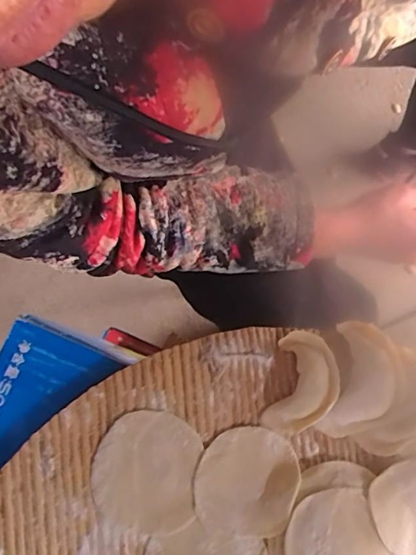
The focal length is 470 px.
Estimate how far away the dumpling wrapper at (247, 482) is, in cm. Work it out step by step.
Edge pixels: (247, 426), (247, 535)
Real span ≈ 5.9 cm
Span in pixels = 535 − 426 = 109 px
Depth = focal length × real span / span in pixels = 470 × 5.9 / 109 = 25.4 cm
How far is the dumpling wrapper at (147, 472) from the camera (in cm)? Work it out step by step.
Edge pixels: (147, 410), (147, 534)
Real span ≈ 6.7 cm
Span in pixels = 534 − 410 = 124 px
Depth = focal length × real span / span in pixels = 470 × 6.7 / 124 = 25.4 cm
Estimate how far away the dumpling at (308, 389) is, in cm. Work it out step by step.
Edge pixels: (312, 332), (288, 436)
Real span ≈ 5.9 cm
Span in pixels = √((312 − 288)² + (436 − 332)²) = 107 px
Depth = focal length × real span / span in pixels = 470 × 5.9 / 107 = 25.9 cm
